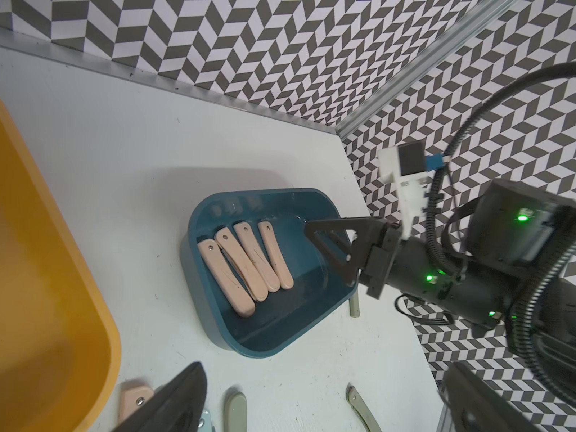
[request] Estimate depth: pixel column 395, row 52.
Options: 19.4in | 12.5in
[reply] 19.4in
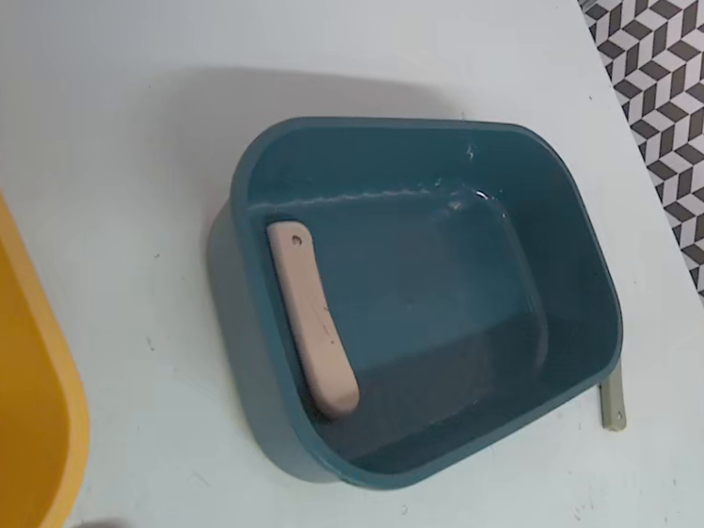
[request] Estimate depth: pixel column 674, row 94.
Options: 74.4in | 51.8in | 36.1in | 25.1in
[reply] 25.1in
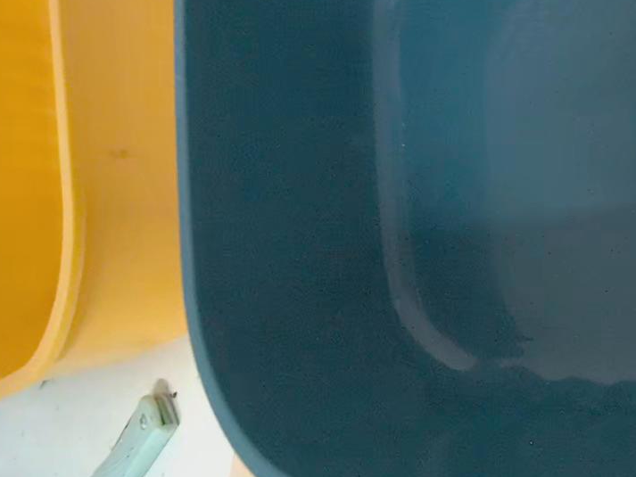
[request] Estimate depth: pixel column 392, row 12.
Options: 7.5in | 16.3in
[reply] 7.5in
